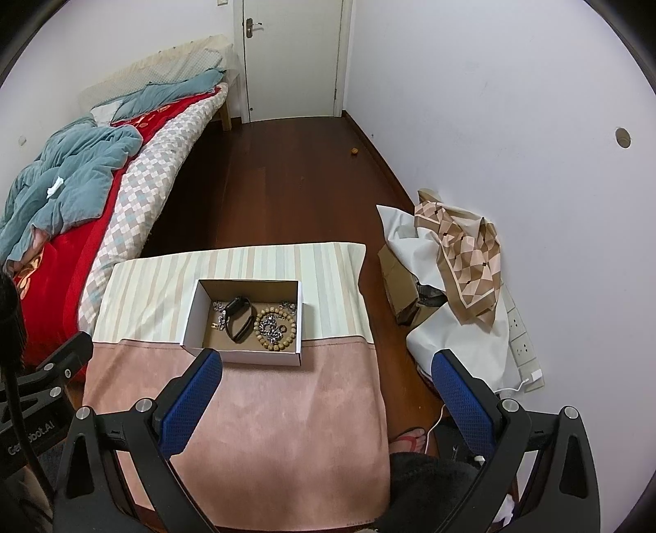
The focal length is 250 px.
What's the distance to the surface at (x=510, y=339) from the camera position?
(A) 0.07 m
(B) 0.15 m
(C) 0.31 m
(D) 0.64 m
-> D
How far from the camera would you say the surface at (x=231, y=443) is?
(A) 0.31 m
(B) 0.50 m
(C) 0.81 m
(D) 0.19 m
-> A
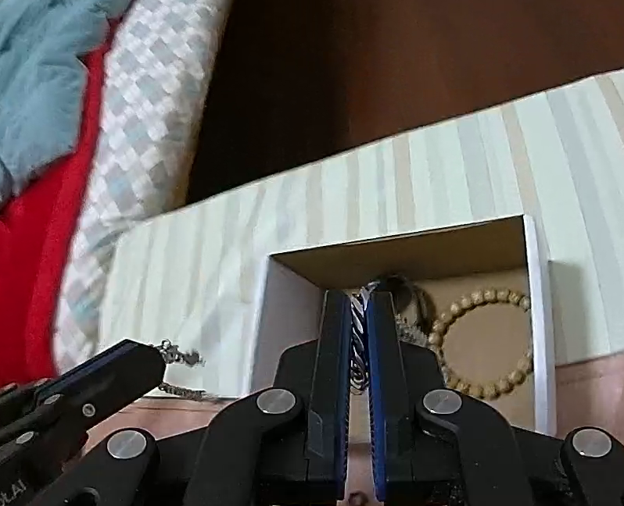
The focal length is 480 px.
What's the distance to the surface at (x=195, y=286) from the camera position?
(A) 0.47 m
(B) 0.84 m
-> A
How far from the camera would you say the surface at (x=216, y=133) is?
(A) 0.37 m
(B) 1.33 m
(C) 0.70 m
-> B
